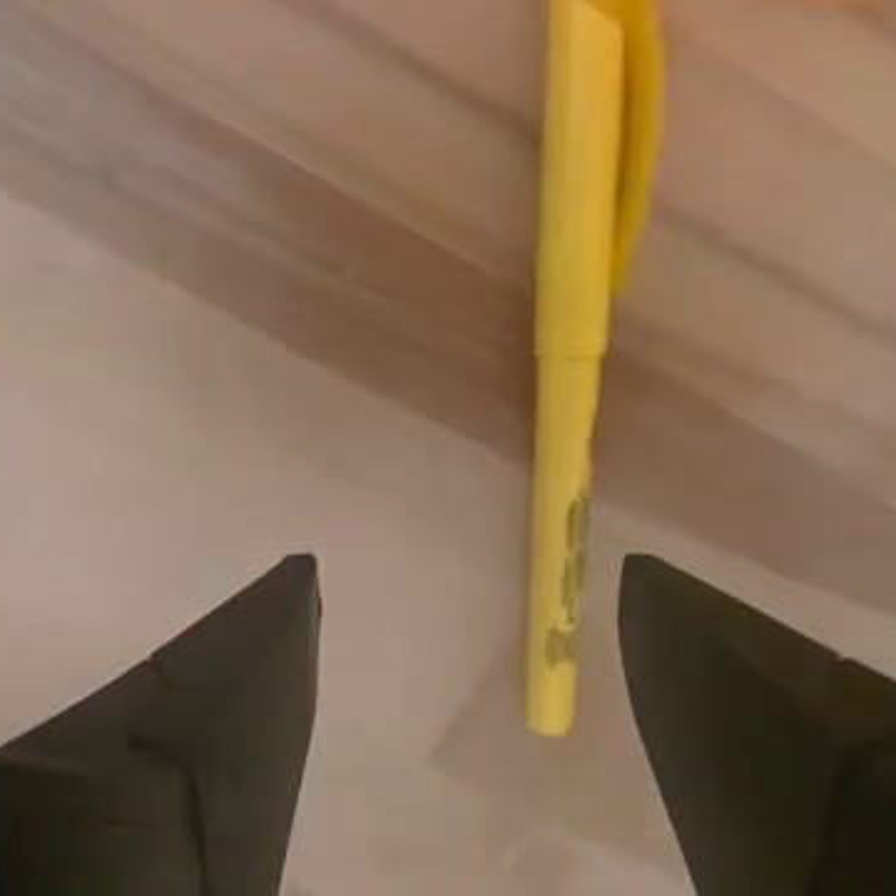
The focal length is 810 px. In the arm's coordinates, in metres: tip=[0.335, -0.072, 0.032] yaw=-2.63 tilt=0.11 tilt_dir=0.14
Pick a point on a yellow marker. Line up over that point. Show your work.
Yellow marker: pixel (568, 374)
Going straight down, the gripper lands at: (477, 478)
Error right in the image ≈ 0.015 m
Error up in the image ≈ 0.021 m
Image right, in the arm's axes = (cos(yaw), sin(yaw)) = (cos(-2.63), sin(-2.63)) = (-0.872, -0.490)
Image up, in the arm's axes = (-sin(yaw), cos(yaw)) = (0.490, -0.872)
Move = error right × image right + error up × image up = 0.015 × (-0.872, -0.490) + 0.021 × (0.490, -0.872) = (-0.003, -0.026) m
Goal = tip + move = (0.335, -0.072) + (-0.003, -0.026) = (0.332, -0.098) m
Distance to move = √((-0.003)² + (-0.026)²) = 0.026 m
Lined up already (within 0.02 m)? 0.026 ≥ 0.02, so no
